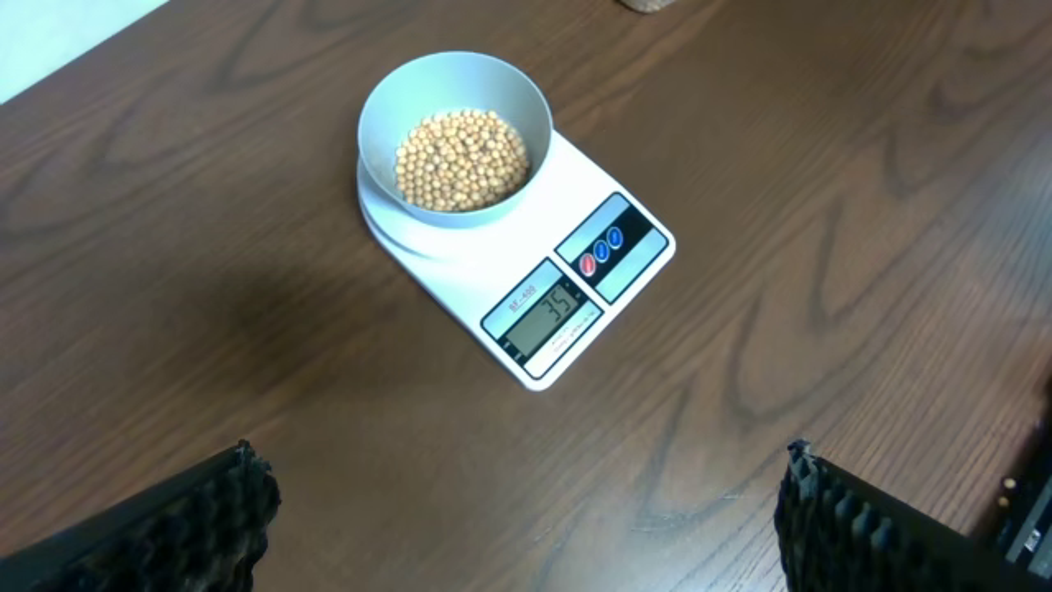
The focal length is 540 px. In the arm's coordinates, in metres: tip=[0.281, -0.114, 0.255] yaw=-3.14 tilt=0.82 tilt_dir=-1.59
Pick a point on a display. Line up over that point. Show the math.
Display: pixel (556, 305)
Spot straight below the gripper: (517, 494)
Offset right in the picture ≈ 0.024 m
Offset up in the picture ≈ 0.121 m
Picture right, in the arm's axes = (cos(yaw), sin(yaw)) = (cos(-3.14), sin(-3.14)) = (-1.000, -0.002)
Picture up, in the arm's axes = (-sin(yaw), cos(yaw)) = (0.002, -1.000)
Move = offset right * picture right + offset up * picture up = 0.024 * (-1.000, -0.002) + 0.121 * (0.002, -1.000) = (-0.024, -0.121) m
Target = tip + move = (0.281, -0.114) + (-0.024, -0.121) = (0.257, -0.235) m
Length of the move = sqrt((-0.024)^2 + (-0.121)^2) = 0.123 m
Lined up to begin with (within 0.02 m)? 0.123 >= 0.02, so no
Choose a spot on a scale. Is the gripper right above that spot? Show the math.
Scale: pixel (535, 277)
Spot straight below the gripper: (517, 494)
Offset right in the picture ≈ 0.009 m
Offset up in the picture ≈ 0.139 m
Picture right, in the arm's axes = (cos(yaw), sin(yaw)) = (cos(-3.14), sin(-3.14)) = (-1.000, -0.002)
Picture up, in the arm's axes = (-sin(yaw), cos(yaw)) = (0.002, -1.000)
Move = offset right * picture right + offset up * picture up = 0.009 * (-1.000, -0.002) + 0.139 * (0.002, -1.000) = (-0.009, -0.139) m
Target = tip + move = (0.281, -0.114) + (-0.009, -0.139) = (0.272, -0.253) m
Length of the move = sqrt((-0.009)^2 + (-0.139)^2) = 0.139 m
Lined up (within 0.02 m)? 0.139 >= 0.02, so no
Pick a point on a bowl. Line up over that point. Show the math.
Bowl: pixel (451, 81)
Spot straight below the gripper: (517, 494)
Offset right in the picture ≈ -0.050 m
Offset up in the picture ≈ 0.260 m
Picture right, in the arm's axes = (cos(yaw), sin(yaw)) = (cos(-3.14), sin(-3.14)) = (-1.000, -0.002)
Picture up, in the arm's axes = (-sin(yaw), cos(yaw)) = (0.002, -1.000)
Move = offset right * picture right + offset up * picture up = -0.050 * (-1.000, -0.002) + 0.260 * (0.002, -1.000) = (0.051, -0.260) m
Target = tip + move = (0.281, -0.114) + (0.051, -0.260) = (0.332, -0.374) m
Length of the move = sqrt(0.051^2 + (-0.260)^2) = 0.265 m
Lined up to begin with (within 0.02 m)? 0.265 >= 0.02, so no
